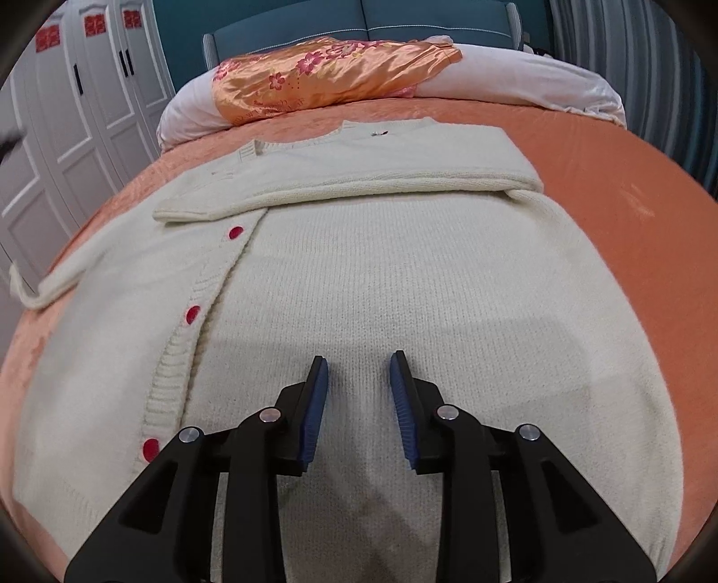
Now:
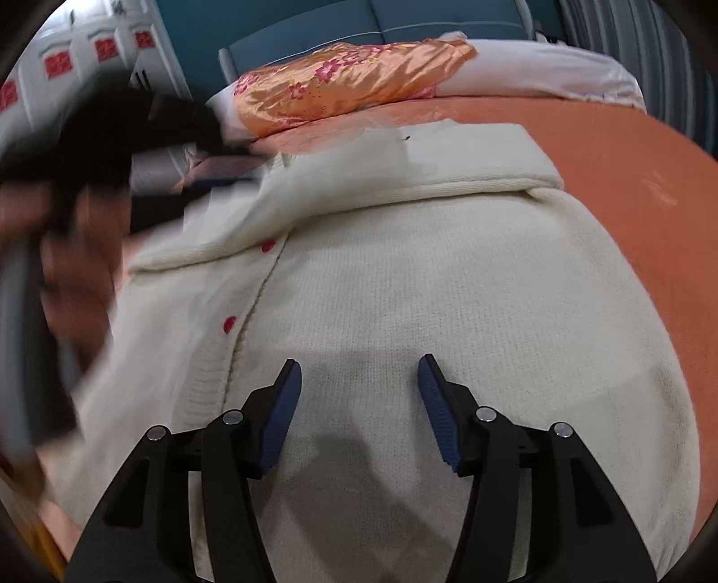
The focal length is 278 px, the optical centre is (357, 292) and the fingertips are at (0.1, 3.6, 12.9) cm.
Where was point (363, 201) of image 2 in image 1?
[338, 191]
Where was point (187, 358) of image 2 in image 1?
[148, 351]
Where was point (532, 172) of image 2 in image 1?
[512, 174]
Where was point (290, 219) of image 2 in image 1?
[260, 205]
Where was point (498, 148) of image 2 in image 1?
[477, 149]
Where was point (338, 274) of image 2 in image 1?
[308, 266]
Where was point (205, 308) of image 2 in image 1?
[167, 296]
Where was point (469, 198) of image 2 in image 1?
[448, 195]
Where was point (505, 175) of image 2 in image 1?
[484, 175]
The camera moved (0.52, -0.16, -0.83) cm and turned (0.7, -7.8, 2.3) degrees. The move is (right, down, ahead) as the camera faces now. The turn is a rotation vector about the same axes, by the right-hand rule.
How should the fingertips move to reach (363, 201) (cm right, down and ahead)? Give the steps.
Same point in image 1: (338, 191)
Lens distortion: small
Corrected for the turn = (338, 191) rotated by (-0.7, 7.8, -2.3) degrees = (372, 195)
Shift in x = 372 - 363 = 9 px, too small to triangulate
Depth ≈ 22.2 cm
Right of the camera ≈ 0.5 cm
Down from the camera ≈ -7.6 cm
From the fingertips = (right, down, depth) - fingertips = (0.5, -7.6, 22.2) - (0.1, 3.6, 12.9) = (0.4, -11.2, 9.3) cm
Between the fingers? no
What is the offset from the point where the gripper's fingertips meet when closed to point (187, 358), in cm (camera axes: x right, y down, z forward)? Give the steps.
Same point in image 1: (148, 351)
Lens distortion: too large to triangulate
Depth ≈ 16.3 cm
Right of the camera ≈ -11.8 cm
Down from the camera ≈ 4.6 cm
From the fingertips = (right, down, depth) - fingertips = (-11.8, 4.6, 16.3) - (0.1, 3.6, 12.9) = (-11.9, 1.0, 3.4) cm
Between the fingers? no
